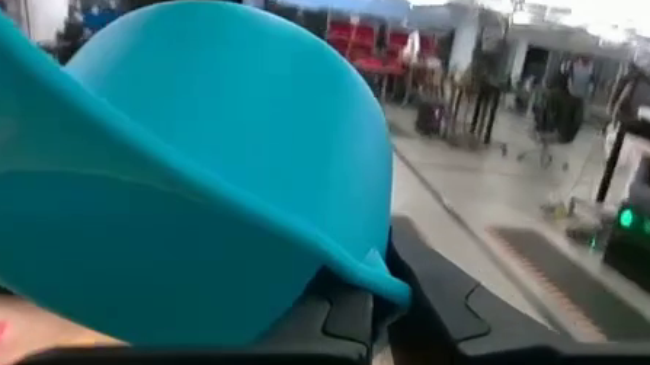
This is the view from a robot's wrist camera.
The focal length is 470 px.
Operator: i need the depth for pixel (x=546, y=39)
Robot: 455.3 cm
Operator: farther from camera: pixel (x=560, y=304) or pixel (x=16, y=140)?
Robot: pixel (x=560, y=304)
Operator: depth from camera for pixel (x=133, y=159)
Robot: 6.6 cm
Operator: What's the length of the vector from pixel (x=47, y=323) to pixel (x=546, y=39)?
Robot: 498.4 cm
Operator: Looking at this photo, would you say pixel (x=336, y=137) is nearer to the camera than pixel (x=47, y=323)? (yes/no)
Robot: yes
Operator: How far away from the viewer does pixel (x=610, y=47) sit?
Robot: 437.5 cm
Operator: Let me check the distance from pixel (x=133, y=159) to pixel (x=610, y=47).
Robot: 528.6 cm
